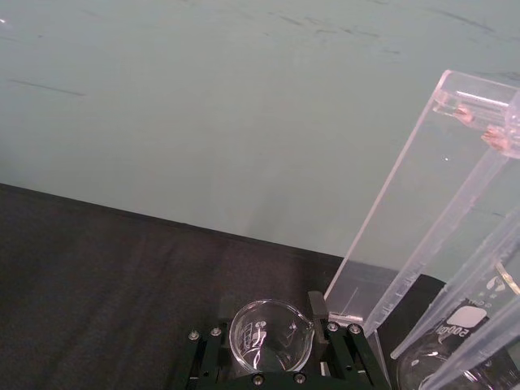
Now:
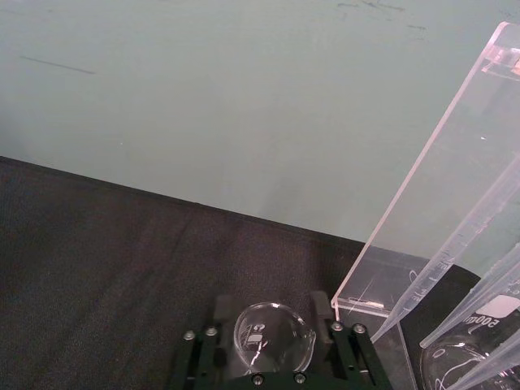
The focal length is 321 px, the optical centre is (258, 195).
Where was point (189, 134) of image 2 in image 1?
[177, 152]
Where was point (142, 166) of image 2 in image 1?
[130, 184]
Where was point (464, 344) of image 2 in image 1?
[437, 353]
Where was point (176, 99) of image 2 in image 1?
[164, 119]
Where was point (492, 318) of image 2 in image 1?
[462, 328]
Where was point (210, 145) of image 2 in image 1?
[197, 163]
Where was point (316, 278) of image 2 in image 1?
[299, 294]
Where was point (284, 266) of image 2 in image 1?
[269, 283]
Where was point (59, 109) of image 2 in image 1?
[47, 128]
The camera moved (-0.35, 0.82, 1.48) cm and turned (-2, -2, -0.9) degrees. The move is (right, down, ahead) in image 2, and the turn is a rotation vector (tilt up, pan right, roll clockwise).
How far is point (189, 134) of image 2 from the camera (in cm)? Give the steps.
Match in image 1: (177, 152)
Lens distortion: small
Corrected for the turn = (177, 152) rotated by (2, 2, 0.9) degrees = (189, 140)
Shift in y = 140 - 134 = 6 px, too small to triangulate
Depth ≈ 57.6 cm
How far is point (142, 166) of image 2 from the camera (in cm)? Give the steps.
Match in image 1: (130, 184)
Lens distortion: small
Corrected for the turn = (130, 184) rotated by (2, 2, 0.9) degrees = (143, 171)
Shift in y = 171 - 166 = 5 px, too small to triangulate
Depth ≈ 63.6 cm
